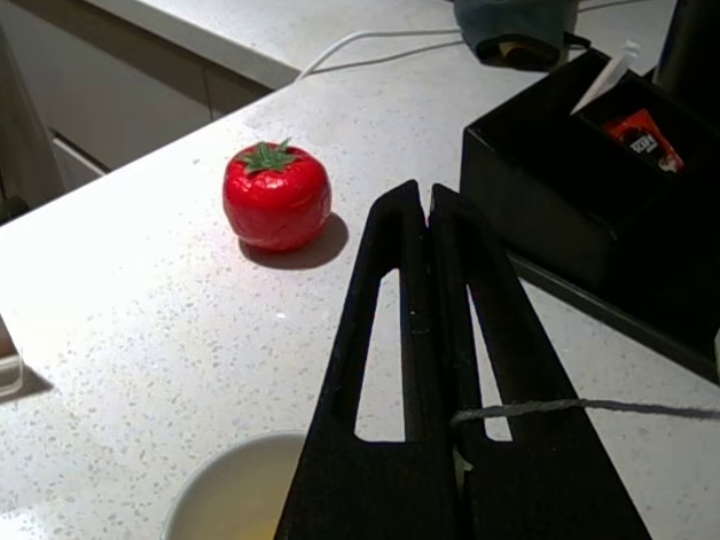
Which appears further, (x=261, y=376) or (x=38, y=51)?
(x=38, y=51)

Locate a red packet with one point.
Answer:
[646, 140]

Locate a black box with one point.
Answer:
(542, 181)

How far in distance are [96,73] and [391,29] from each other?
55.5 centimetres

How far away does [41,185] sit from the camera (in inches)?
63.99

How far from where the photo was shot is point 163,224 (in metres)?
0.569

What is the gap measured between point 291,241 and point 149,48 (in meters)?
0.586

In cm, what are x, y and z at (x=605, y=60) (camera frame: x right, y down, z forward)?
(18.7, -16.1, 55.9)

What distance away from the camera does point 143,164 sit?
24.84 inches

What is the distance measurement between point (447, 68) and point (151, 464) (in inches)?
19.23

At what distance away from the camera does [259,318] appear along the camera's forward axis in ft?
1.621

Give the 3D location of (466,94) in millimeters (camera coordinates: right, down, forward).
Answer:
(99, -166, 694)

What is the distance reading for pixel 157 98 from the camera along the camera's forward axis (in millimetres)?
1040

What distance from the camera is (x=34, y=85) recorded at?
1.330 meters

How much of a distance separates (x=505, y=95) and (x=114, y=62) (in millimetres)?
642

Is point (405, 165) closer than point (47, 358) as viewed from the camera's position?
No

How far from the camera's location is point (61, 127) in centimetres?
135.3

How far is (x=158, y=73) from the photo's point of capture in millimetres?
998

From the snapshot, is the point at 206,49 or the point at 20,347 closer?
the point at 20,347
